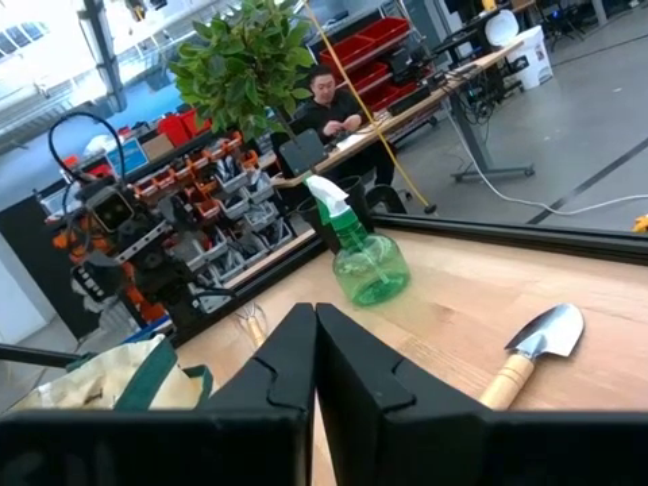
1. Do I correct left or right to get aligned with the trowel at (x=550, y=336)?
right
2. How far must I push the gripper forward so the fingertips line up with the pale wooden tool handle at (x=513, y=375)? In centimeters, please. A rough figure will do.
16 centimeters
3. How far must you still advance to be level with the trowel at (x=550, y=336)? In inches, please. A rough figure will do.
7 inches
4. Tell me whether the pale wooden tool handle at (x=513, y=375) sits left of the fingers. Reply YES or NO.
NO
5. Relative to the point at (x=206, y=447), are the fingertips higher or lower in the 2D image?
higher
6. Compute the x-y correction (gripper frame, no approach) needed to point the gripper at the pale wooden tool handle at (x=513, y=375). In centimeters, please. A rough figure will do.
16 centimeters right, 14 centimeters down
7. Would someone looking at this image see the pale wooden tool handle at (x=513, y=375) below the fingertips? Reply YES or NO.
YES
